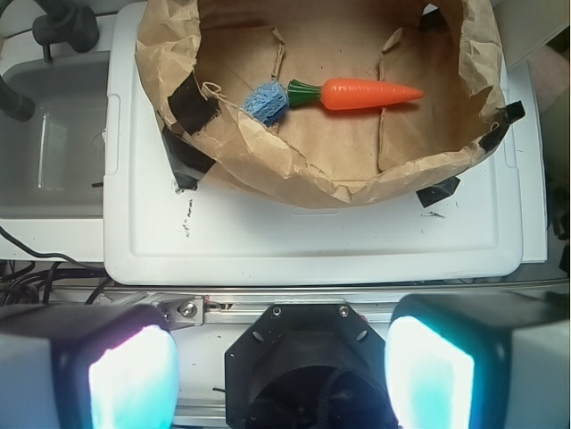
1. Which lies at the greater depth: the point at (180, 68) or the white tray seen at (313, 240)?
the white tray seen at (313, 240)
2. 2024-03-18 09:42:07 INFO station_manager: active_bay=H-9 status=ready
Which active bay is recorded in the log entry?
The active bay recorded is H-9.
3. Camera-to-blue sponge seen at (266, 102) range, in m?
0.252 meters
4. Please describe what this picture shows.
A toy carrot and a blue textured object lie in an open brown paper container on a white plastic surface, with a dark gripper visible at the bottom.
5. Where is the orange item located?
Inside the brown paper container
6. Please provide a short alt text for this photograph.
Toy carrot in a brown paper container
